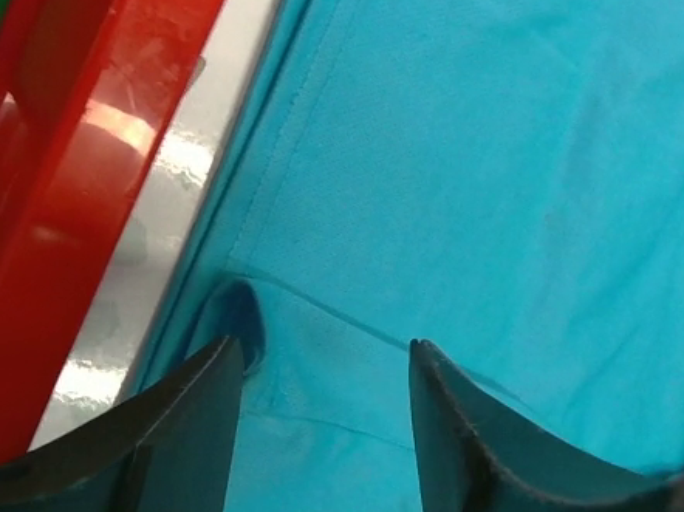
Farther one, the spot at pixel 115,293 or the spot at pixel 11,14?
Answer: The spot at pixel 115,293.
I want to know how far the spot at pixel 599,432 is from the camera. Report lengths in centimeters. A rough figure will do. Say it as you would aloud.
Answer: Thirty-three centimetres.
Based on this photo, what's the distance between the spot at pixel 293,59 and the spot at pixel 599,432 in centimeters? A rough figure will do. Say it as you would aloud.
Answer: Twenty-seven centimetres.
